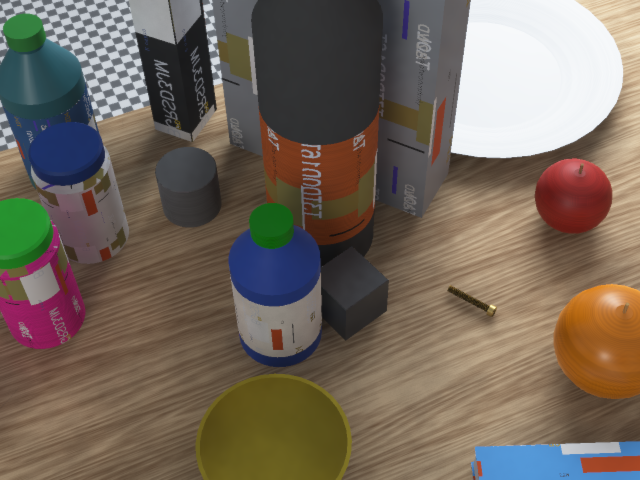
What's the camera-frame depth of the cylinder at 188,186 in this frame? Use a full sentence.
Looking through the camera, the cylinder at 188,186 is about 32.2 in away.

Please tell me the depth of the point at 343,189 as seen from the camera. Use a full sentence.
The estimated depth of the point at 343,189 from the camera is 29.2 in.

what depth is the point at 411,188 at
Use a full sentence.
The point at 411,188 lies at roughly 32.8 in from the camera.

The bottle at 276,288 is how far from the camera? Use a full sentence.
Judging by eye, the bottle at 276,288 is 27.1 in from the camera.

